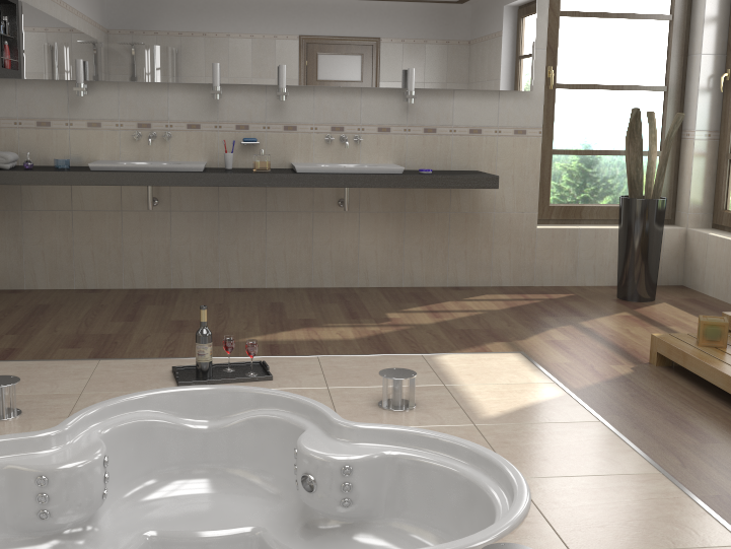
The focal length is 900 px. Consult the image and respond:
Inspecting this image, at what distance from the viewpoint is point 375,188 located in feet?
19.3

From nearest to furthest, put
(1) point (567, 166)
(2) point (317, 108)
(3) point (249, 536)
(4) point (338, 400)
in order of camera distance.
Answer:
(3) point (249, 536) → (4) point (338, 400) → (2) point (317, 108) → (1) point (567, 166)

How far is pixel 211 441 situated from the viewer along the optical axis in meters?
3.65

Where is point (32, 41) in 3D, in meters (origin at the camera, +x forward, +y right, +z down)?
(5.34, -1.98, -1.39)

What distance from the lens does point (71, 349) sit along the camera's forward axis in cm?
428

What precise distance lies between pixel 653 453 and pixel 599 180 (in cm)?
347

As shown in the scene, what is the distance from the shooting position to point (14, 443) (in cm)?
307

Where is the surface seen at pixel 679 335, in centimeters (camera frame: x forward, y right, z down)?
(422, 147, 28)

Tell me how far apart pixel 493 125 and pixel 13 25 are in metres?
3.02

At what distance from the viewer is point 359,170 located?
543 cm

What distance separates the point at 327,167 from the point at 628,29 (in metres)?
2.36

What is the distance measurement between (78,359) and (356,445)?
1.55m

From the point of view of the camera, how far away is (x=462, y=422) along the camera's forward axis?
337cm

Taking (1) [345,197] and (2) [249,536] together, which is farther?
(1) [345,197]

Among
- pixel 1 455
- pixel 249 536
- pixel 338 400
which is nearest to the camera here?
pixel 1 455

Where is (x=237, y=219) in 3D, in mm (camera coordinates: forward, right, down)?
(5779, -822, -352)

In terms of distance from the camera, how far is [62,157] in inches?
219

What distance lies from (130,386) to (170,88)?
2.47 meters

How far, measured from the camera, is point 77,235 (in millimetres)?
5660

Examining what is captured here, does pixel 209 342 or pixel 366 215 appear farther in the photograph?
pixel 366 215

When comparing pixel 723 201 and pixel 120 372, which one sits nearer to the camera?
pixel 120 372

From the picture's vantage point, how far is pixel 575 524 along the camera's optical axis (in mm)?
2548

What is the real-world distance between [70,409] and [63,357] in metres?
0.77
